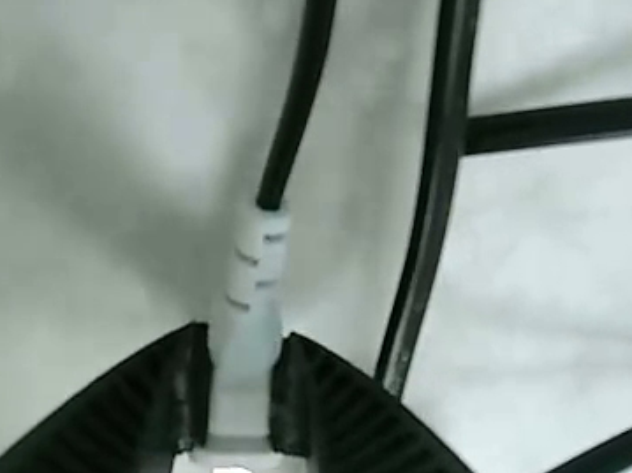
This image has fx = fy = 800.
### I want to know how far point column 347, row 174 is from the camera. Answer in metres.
0.115

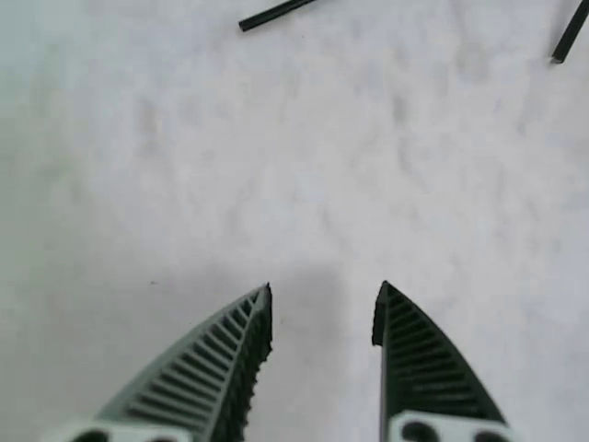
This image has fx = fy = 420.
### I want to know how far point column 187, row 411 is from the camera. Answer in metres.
0.083

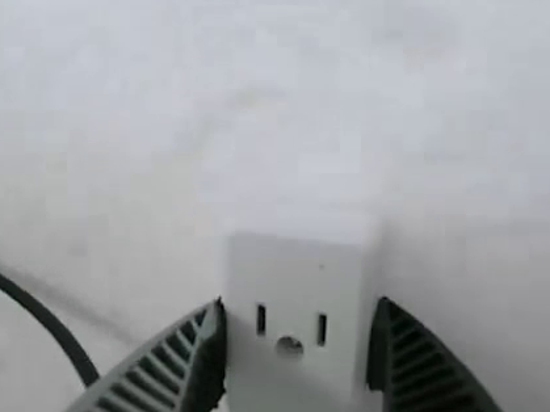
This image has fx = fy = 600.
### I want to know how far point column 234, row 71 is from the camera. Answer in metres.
0.114

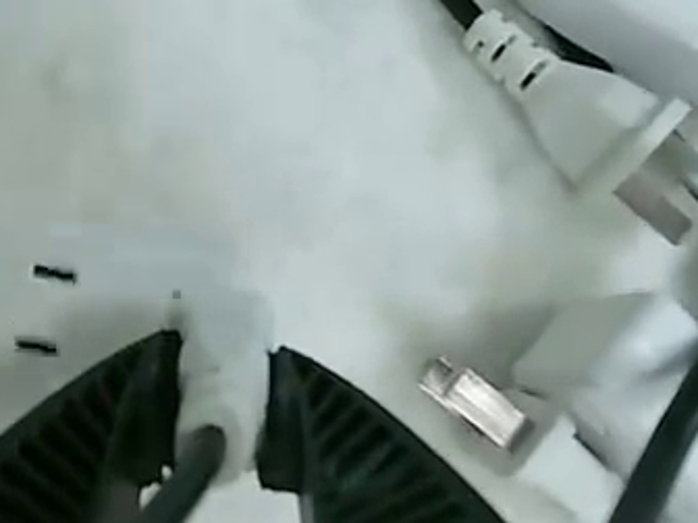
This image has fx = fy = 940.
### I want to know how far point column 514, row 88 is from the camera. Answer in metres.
0.174

